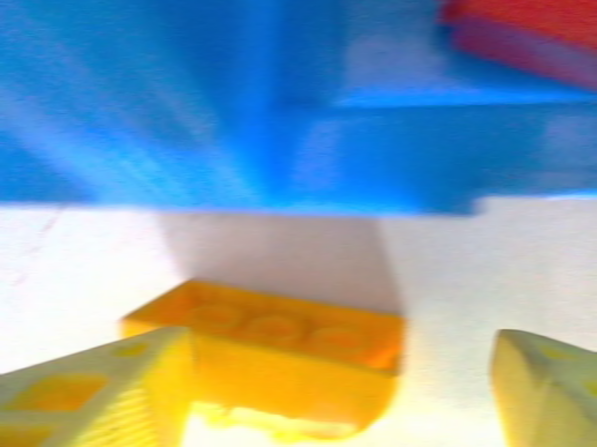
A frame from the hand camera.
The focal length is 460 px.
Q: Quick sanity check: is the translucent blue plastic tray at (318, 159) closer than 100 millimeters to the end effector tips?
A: yes
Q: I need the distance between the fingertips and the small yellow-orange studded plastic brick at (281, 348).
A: 16 millimeters
